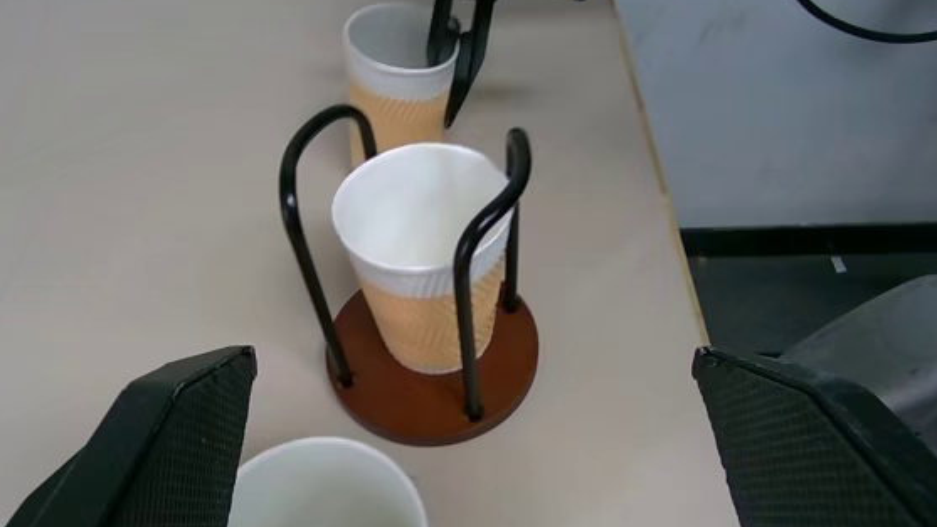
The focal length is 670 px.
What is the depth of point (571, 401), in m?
0.309
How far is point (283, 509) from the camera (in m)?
0.232
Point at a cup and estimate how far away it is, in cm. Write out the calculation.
Pixel: (401, 95)
Edge pixels: (348, 81), (453, 69)
Apparent size = sqrt((453 - 348)^2 + (81 - 69)^2) = 106 px
True size: about 5.5 cm
Distance from the camera = focal length * true size / apparent size = 670 * 5.5 / 106 = 34.8 cm
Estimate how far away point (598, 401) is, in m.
0.307
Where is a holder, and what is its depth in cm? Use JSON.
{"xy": [406, 406], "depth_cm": 30.8}
